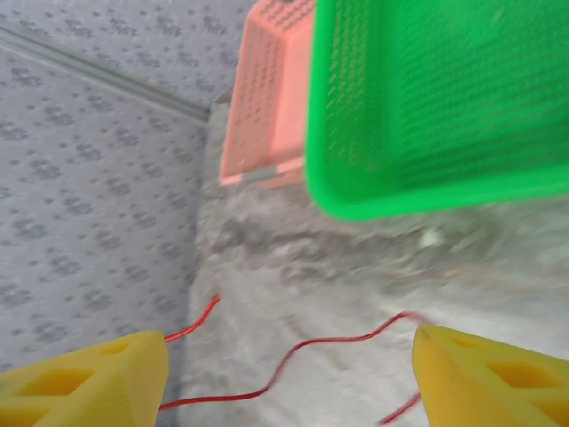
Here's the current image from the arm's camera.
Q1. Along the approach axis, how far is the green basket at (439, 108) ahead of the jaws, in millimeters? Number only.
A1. 278

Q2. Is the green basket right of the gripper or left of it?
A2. right

